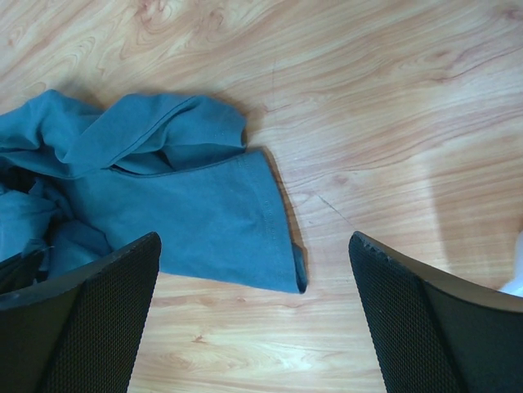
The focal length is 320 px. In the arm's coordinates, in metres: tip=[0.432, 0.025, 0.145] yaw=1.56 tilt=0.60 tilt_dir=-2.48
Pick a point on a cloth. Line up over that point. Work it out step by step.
Cloth: at (93, 179)
Going straight down, the gripper lands at: (317, 163)
Offset right in the image ≈ -0.252 m
Offset up in the image ≈ -0.047 m
Image right, in the arm's axes = (cos(yaw), sin(yaw)) = (cos(1.56), sin(1.56)) = (0.011, 1.000)
Image up, in the arm's axes = (-sin(yaw), cos(yaw)) = (-1.000, 0.011)
Move = offset right * image right + offset up * image up = -0.252 * (0.011, 1.000) + (-0.047) * (-1.000, 0.011) = (0.044, -0.253) m
Target = tip + move = (0.432, 0.025) + (0.044, -0.253) = (0.476, -0.228) m
Distance to move = sqrt(0.044^2 + (-0.253)^2) = 0.257 m
Already lined up (within 0.02 m)? 0.257 >= 0.02, so no
